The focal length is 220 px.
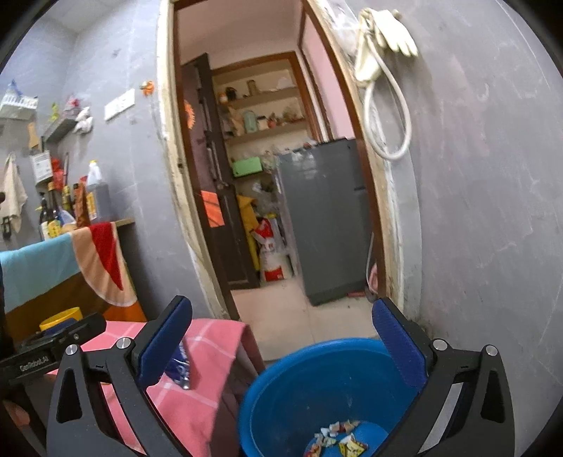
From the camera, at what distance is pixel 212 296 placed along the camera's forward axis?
2.526 ft

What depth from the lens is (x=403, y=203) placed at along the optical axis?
2.226 feet

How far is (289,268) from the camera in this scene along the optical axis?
66.14 inches

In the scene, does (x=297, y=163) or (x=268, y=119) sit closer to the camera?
(x=297, y=163)

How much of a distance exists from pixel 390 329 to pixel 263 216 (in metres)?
1.666

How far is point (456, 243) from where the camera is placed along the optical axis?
0.486 meters

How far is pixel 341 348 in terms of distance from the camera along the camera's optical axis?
0.326 metres

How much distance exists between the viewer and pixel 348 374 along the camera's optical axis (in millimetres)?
329

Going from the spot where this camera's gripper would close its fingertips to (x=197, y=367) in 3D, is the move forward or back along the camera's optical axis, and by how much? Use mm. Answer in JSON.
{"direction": "forward", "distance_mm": 98}

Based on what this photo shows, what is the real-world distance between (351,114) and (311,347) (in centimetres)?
80.2

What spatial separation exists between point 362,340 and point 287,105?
6.826 feet

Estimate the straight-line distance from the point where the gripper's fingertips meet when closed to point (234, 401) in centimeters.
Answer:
24.7

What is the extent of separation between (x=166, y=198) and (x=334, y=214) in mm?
784

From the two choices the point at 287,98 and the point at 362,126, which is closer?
the point at 362,126

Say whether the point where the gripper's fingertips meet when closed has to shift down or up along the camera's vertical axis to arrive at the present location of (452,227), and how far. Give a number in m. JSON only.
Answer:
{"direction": "up", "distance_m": 0.058}

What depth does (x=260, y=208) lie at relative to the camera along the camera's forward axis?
1.706 meters

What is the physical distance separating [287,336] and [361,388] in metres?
0.687

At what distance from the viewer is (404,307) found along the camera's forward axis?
0.769 m

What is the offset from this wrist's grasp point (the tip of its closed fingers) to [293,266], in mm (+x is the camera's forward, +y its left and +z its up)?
(1421, -102, -193)

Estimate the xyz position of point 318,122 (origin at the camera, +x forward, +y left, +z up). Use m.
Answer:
(1.714, -0.344, 0.996)

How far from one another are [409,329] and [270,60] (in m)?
2.317

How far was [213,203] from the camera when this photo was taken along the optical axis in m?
1.497

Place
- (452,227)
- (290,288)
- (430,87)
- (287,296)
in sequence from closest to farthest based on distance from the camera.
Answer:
1. (430,87)
2. (452,227)
3. (287,296)
4. (290,288)

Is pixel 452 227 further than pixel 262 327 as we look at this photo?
No

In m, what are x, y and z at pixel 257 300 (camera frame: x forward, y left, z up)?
(1.421, 0.147, -0.443)

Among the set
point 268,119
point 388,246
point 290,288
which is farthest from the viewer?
point 268,119

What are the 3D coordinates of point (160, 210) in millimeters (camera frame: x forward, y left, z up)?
(693, 429, 89)
